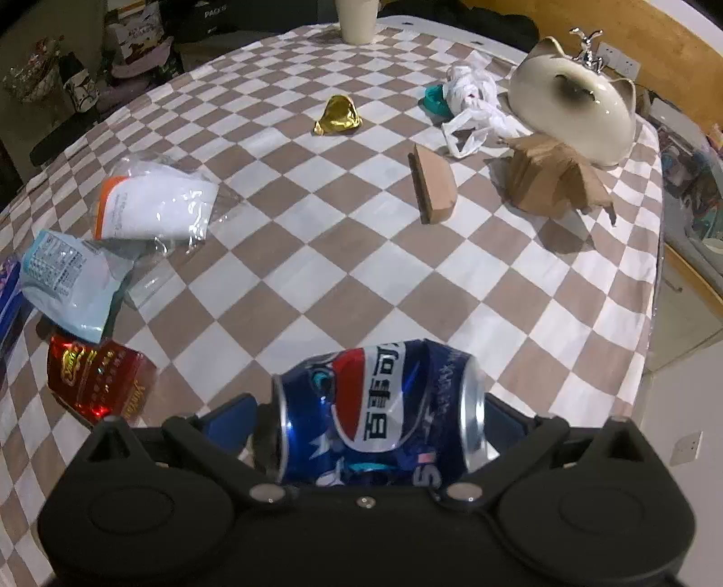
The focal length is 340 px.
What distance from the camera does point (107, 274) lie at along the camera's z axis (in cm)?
18.2

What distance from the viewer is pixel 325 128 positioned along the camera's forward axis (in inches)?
11.56

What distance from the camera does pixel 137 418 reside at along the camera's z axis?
16.3 cm

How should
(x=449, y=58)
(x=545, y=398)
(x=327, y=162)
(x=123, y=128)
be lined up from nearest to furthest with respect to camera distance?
(x=545, y=398), (x=327, y=162), (x=123, y=128), (x=449, y=58)

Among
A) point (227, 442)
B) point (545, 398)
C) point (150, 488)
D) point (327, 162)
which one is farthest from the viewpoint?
point (327, 162)

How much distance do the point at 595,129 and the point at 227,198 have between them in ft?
1.27

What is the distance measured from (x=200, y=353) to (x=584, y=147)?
0.43 m

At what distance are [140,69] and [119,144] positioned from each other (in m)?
1.82

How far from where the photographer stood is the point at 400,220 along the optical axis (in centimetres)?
24.3

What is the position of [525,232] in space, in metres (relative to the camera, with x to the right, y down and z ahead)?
(0.125, -0.065, 0.244)

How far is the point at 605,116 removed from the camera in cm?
25.4

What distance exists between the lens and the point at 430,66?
1.315ft

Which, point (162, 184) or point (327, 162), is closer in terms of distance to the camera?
point (162, 184)

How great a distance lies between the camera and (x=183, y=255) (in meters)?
0.22

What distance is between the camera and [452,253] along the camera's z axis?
230mm

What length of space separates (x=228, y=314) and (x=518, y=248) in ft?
0.70

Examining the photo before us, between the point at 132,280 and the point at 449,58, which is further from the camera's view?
the point at 449,58

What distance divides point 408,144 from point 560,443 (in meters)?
0.30

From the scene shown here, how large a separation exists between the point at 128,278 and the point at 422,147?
270 millimetres

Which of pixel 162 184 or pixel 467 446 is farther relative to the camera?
pixel 162 184

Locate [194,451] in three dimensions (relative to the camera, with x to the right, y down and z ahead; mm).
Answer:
(-41, 32, 66)

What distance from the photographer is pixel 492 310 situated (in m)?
0.21

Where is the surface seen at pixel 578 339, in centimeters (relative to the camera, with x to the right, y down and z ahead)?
(14.4, 1.8, 19.9)
